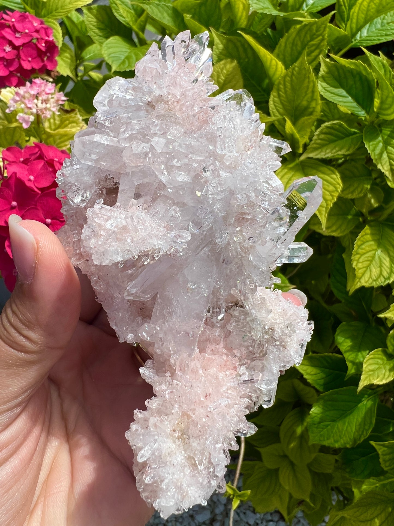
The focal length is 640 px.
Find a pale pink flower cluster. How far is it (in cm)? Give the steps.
Location: (35, 101)
Edge pixels: (7, 111), (61, 92)
Size in pixels = √((61 - 7)² + (111 - 92)²) = 57 px
Physical size ≈ 5.0 cm
Distance = focal length · physical size / size in pixels = 640 · 5.0 / 57 = 56.1 cm
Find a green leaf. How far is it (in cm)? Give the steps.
Location: (295, 100)
Edge pixels: (290, 145), (302, 57)
Size in pixels = √((302 - 290)² + (145 - 57)²) = 89 px
Physical size ≈ 7.0 cm
Distance = focal length · physical size / size in pixels = 640 · 7.0 / 89 = 50.3 cm
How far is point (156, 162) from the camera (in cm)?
37.9
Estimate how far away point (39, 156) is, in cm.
48.3
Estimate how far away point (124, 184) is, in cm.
39.1
